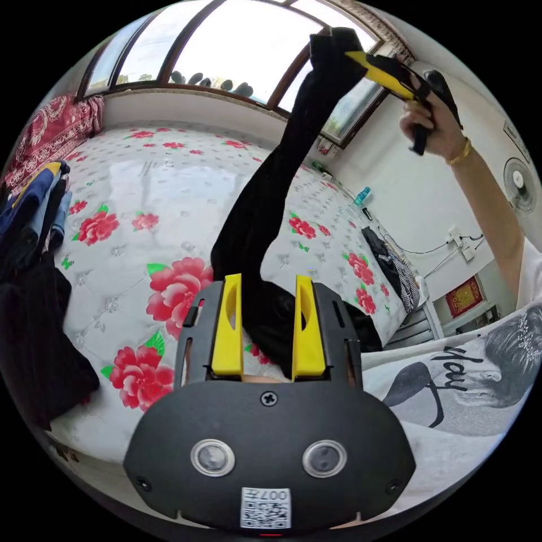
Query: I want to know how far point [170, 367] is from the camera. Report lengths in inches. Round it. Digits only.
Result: 8
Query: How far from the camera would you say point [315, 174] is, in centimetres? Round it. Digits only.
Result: 146
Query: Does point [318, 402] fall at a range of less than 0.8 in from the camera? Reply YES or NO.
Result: NO
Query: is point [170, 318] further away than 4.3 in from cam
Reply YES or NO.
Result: YES
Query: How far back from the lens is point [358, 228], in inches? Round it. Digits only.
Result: 41
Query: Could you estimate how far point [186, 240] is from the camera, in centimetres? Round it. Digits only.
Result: 37
